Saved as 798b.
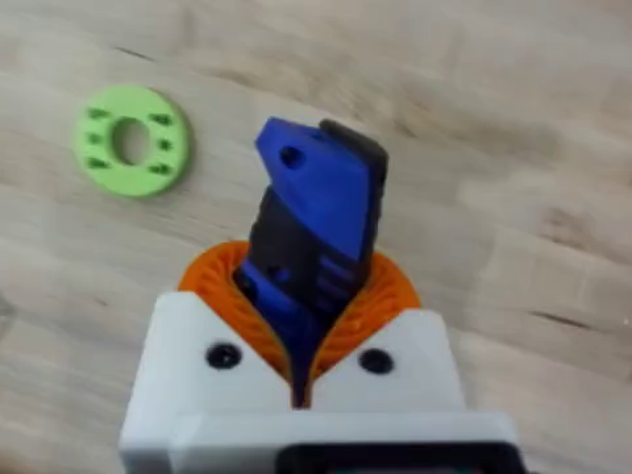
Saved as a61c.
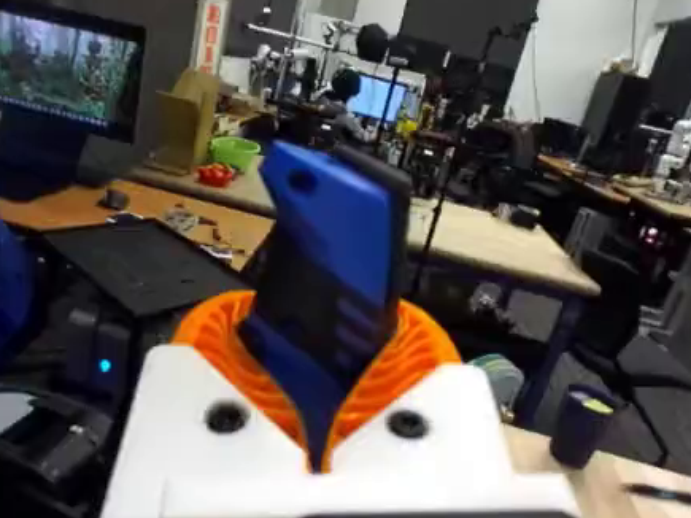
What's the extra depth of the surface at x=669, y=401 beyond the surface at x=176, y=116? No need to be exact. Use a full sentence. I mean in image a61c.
From the viewpoint, the surface at x=669, y=401 is farther than the surface at x=176, y=116 by approximately 69 centimeters.

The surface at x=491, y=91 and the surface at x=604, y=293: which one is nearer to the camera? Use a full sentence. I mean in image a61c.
For the surface at x=491, y=91 versus the surface at x=604, y=293, closer to the camera is the surface at x=604, y=293.

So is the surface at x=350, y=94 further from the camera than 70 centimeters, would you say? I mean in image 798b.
Nope

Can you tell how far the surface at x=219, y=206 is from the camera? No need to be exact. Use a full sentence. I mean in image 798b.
In camera coordinates, the surface at x=219, y=206 has a depth of 39 centimeters.

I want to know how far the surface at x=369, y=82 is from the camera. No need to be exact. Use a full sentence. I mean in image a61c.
Measured from the camera, the surface at x=369, y=82 is 445 centimeters away.

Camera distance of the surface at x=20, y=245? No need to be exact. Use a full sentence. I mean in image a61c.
Measured from the camera, the surface at x=20, y=245 is 145 centimeters away.

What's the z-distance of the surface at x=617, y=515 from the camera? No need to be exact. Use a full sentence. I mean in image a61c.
The z-distance from the camera to the surface at x=617, y=515 is 81 centimeters.

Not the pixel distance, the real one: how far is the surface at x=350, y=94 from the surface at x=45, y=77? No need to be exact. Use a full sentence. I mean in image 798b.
As the crow flies, the surface at x=350, y=94 to the surface at x=45, y=77 is 25 centimeters.

